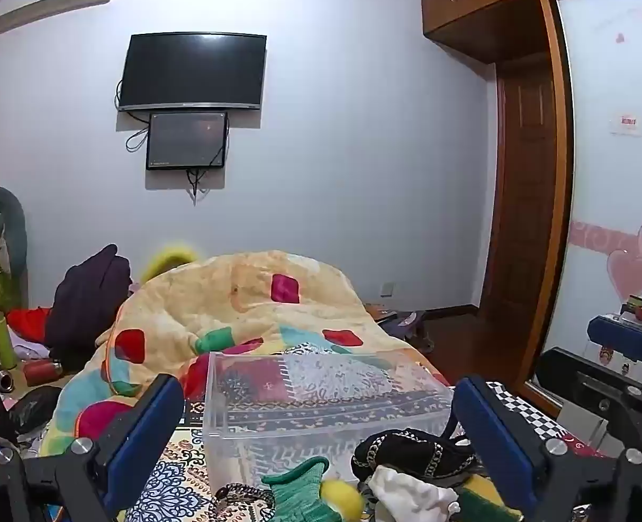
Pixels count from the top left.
> At what distance from the camera does the yellow ball located at x=343, y=498 appear?
0.192 meters
> Can you tell how far the surface at x=173, y=339 is from the camera?
0.701 meters
> Is the colourful quilt located at x=240, y=313 nearer the camera than the yellow-green sponge located at x=486, y=517, or is it the reverse?
The yellow-green sponge
> Which is nearer in depth, the white pouch located at x=409, y=520 or the surface at x=442, y=371?
The white pouch located at x=409, y=520
> Can you tell if the surface at x=291, y=68 is more than 2.3 meters away from the camera?
Nope
> depth of the surface at x=365, y=518
0.209 meters
> So is the surface at x=58, y=153 further from the camera than 2 meters, would you say?
Nope
